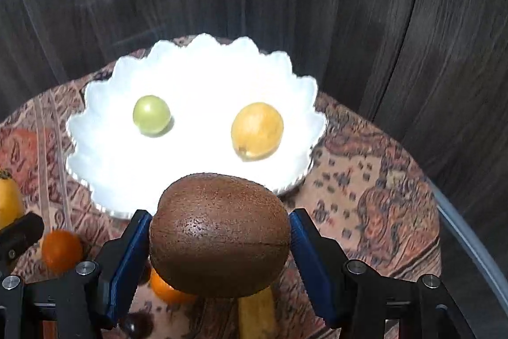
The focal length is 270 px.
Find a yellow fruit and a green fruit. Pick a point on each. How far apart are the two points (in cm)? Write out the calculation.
Yellow fruit: pixel (256, 129), depth: about 27.4 cm
Green fruit: pixel (150, 115), depth: about 31.1 cm
Difference across the image: about 11.9 cm
Depth difference = 31.1 - 27.4 = 3.7 cm
Distance = sqrt(difference across the image^2 + depth difference^2) = sqrt(11.9^2 + 3.7^2) = 12.5 cm
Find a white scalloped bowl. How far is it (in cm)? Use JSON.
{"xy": [205, 81], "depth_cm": 37.4}
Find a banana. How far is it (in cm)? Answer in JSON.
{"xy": [256, 311], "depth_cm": 18.5}
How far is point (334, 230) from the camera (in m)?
0.24
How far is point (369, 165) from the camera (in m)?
0.29
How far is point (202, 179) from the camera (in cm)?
11.1
